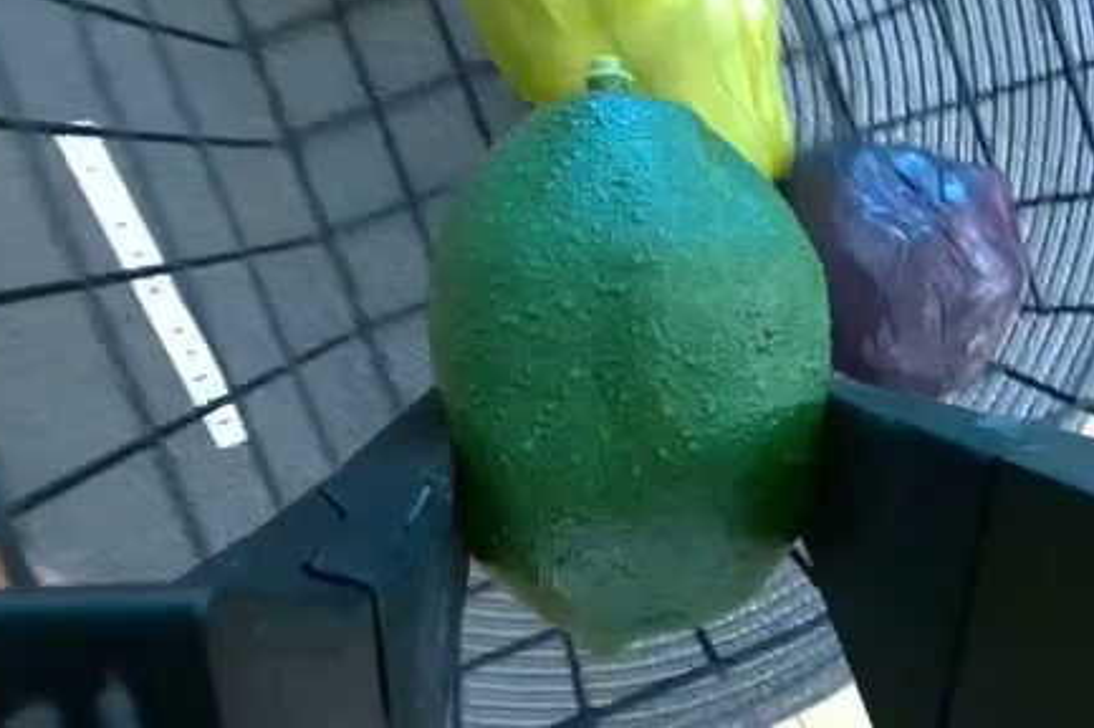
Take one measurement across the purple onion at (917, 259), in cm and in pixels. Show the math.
Physical size ~ 6.2 cm
Opposite edges: (884, 144), (955, 390)
Size in pixels = sqrt((955 - 884)**2 + (390 - 144)**2) = 256 px
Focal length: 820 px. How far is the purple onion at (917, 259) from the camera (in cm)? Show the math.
Distance = focal length * physical size / size in pixels = 820 * 6.2 / 256 = 19.9 cm
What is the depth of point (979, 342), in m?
0.193
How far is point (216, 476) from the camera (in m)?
0.232
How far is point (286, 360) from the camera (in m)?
0.233
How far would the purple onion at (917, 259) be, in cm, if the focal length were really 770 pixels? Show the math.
Distance = focal length * physical size / size in pixels = 770 * 6.2 / 256 = 18.6 cm
